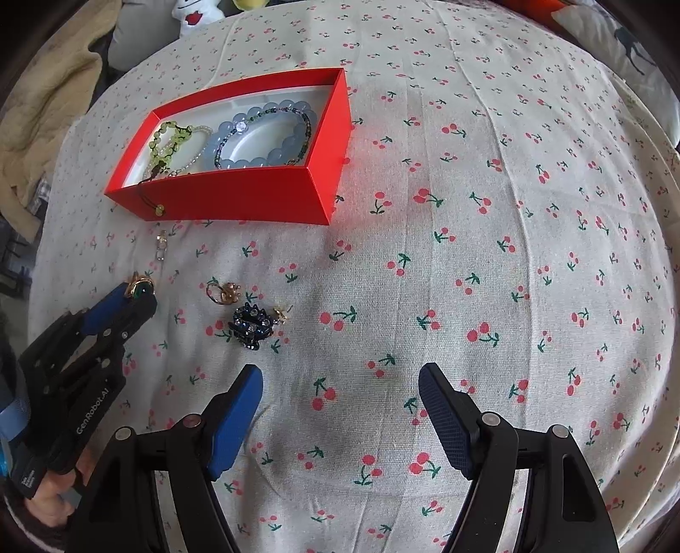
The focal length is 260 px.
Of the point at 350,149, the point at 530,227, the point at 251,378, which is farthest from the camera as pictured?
the point at 350,149

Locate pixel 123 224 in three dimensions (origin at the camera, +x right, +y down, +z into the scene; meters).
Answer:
(-0.207, -0.071, 0.177)

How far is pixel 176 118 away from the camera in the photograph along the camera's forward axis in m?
0.150

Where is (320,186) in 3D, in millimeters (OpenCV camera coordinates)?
(-10, -57, 123)

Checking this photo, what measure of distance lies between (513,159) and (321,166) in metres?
0.145

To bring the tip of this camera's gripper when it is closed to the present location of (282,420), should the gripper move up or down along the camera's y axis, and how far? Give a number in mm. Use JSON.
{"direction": "down", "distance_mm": 29}

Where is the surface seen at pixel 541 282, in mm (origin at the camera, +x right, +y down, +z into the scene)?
(121, -10, 125)

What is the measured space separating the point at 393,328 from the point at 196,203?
0.467 ft

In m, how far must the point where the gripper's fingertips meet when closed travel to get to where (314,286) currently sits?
0.048

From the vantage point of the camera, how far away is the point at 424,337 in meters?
0.128

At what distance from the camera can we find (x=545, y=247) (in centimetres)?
12.7

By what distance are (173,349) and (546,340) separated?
0.236m

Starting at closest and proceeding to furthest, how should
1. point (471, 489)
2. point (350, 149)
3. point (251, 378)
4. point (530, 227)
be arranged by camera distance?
point (471, 489)
point (251, 378)
point (530, 227)
point (350, 149)

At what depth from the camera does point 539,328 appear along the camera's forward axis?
120 mm

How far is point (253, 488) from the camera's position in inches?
4.52

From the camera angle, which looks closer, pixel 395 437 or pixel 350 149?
pixel 395 437

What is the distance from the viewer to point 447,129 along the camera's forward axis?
155mm

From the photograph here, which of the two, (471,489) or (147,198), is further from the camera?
(147,198)

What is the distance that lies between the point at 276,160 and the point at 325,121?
0.035 meters

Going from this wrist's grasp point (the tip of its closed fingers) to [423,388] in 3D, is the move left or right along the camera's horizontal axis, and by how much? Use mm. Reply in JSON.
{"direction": "right", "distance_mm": 35}

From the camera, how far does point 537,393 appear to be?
11.2 centimetres

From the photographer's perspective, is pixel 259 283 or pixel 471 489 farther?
pixel 259 283

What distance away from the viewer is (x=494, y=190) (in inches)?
5.52

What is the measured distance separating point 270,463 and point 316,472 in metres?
0.027

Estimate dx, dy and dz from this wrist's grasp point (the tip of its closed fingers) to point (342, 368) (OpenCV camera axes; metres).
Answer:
(0.000, -0.001, 0.002)

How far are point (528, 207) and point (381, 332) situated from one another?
13.0cm

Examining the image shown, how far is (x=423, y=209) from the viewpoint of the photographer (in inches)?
5.61
